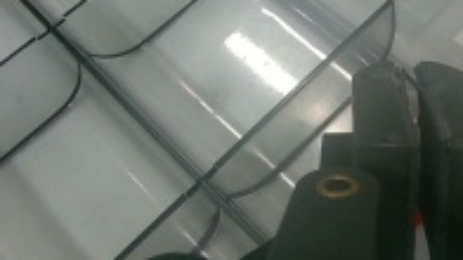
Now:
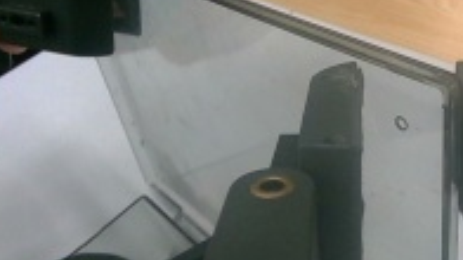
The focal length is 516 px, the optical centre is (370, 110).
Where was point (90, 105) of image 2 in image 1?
out of view
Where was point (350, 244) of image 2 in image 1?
on the gripper
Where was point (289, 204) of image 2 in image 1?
on the gripper
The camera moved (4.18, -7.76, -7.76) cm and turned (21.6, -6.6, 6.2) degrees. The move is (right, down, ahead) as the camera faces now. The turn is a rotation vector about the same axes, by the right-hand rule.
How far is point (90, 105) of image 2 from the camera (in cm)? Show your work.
In image 1: out of view, so can't triangulate
Estimated depth ≈ 40.5 cm
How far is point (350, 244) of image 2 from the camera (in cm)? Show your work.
In image 1: it moves with the camera, so can't triangulate
Estimated depth ≈ 7.8 cm
